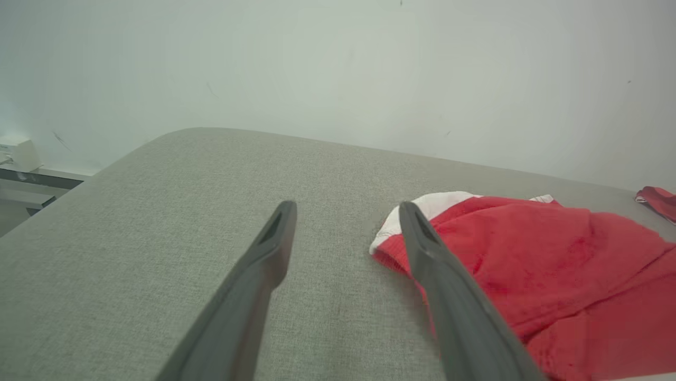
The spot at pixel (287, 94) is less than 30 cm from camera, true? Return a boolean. false
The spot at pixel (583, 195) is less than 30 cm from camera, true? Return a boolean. false
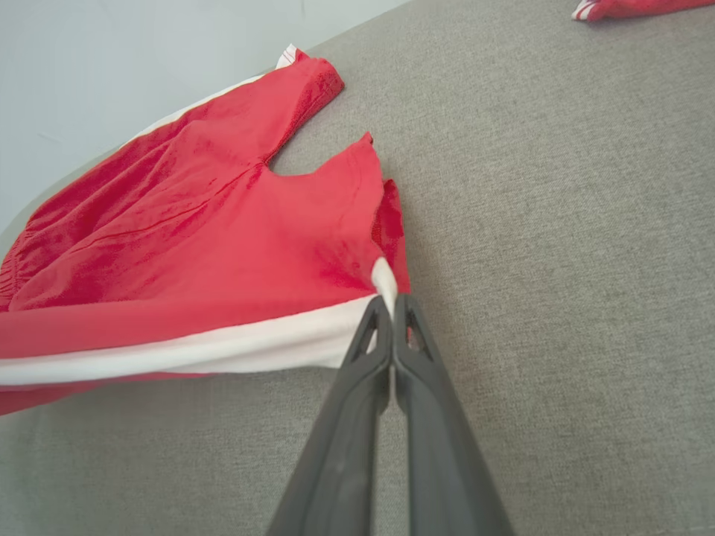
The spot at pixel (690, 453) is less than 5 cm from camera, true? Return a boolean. false
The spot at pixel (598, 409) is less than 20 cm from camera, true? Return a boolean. true
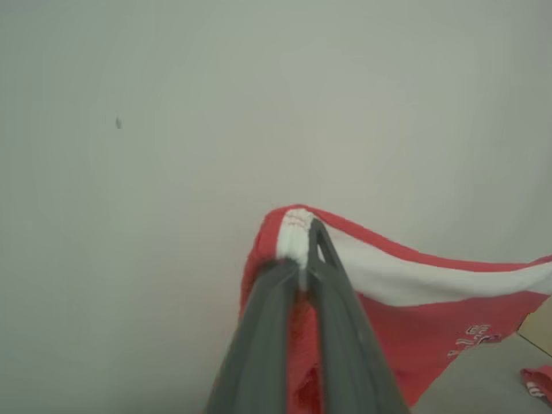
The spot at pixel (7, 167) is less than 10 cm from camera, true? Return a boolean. false
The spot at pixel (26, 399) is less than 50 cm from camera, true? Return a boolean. true
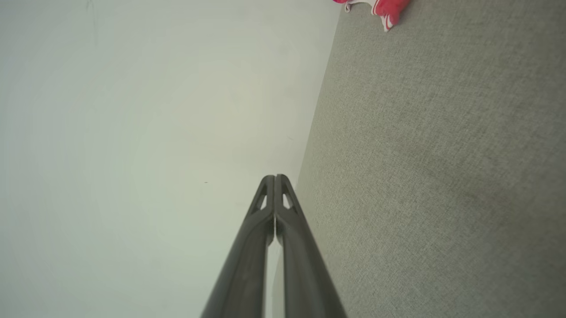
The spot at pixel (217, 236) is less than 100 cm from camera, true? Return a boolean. true
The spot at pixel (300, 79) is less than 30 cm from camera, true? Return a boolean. false
